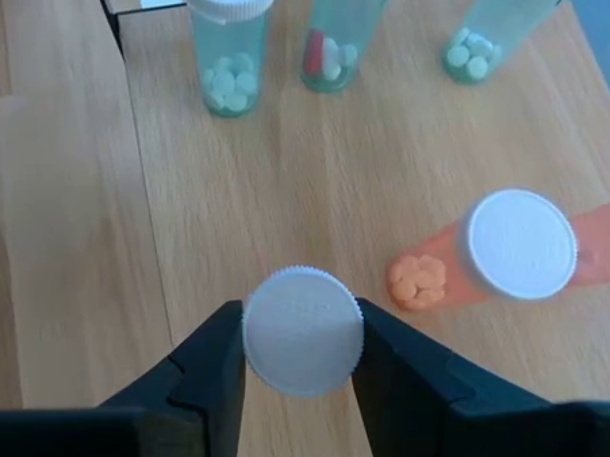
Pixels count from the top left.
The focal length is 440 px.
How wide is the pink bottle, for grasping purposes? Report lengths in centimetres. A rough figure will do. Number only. 2
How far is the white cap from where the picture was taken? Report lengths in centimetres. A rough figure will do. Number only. 9
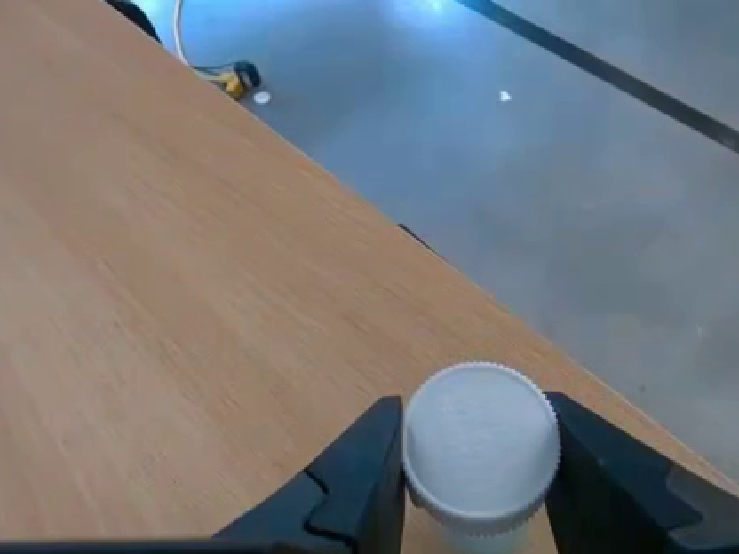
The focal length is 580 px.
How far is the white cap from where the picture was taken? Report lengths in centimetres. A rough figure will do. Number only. 9
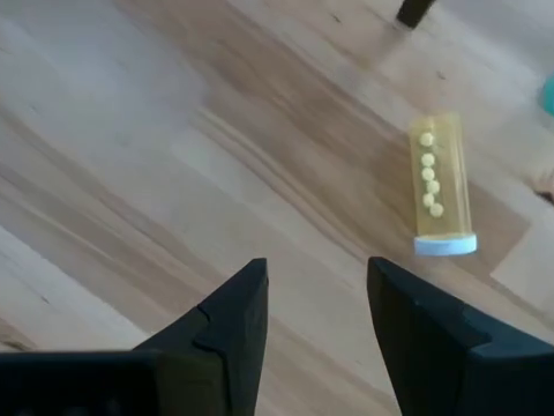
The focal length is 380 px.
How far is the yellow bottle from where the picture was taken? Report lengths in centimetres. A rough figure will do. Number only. 19
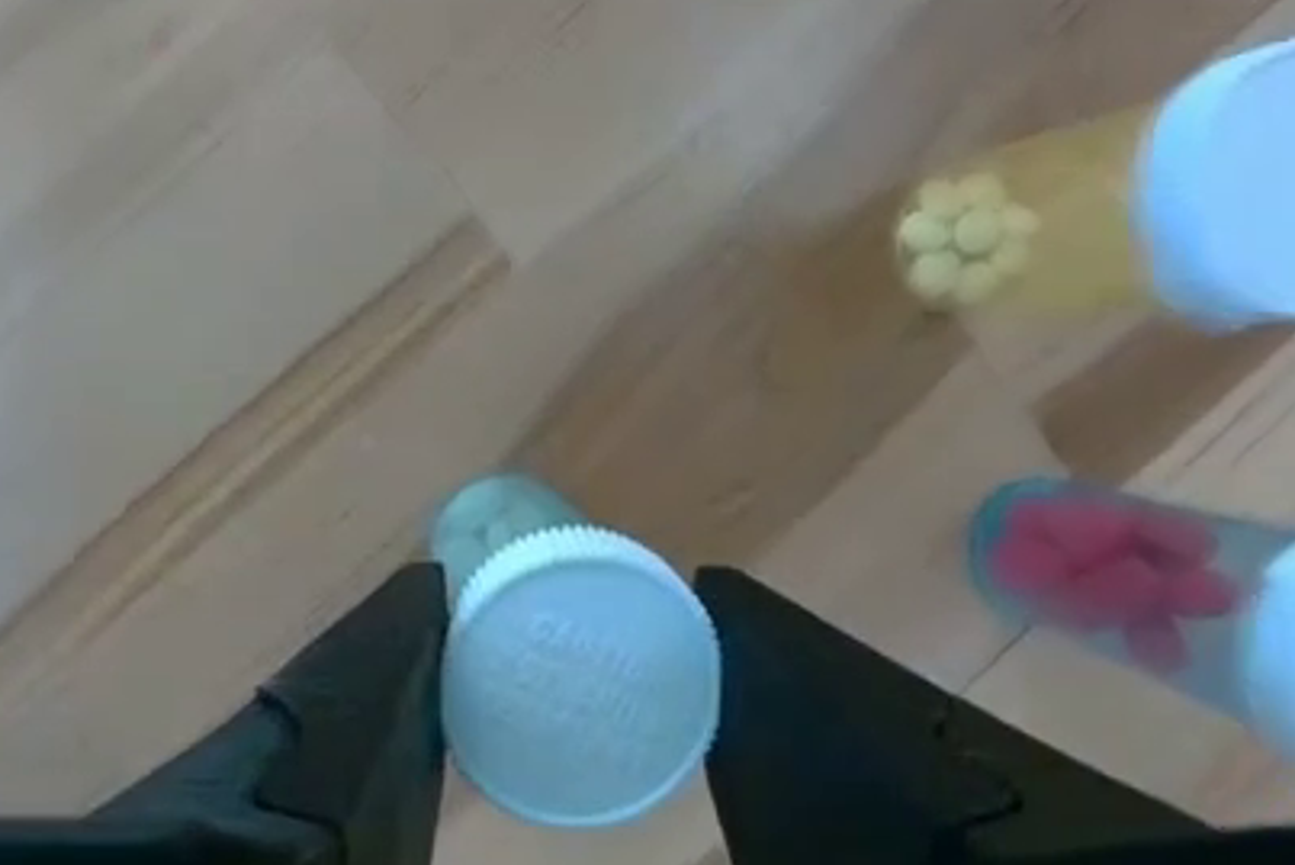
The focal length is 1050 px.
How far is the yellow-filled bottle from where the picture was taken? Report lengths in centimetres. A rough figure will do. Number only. 10
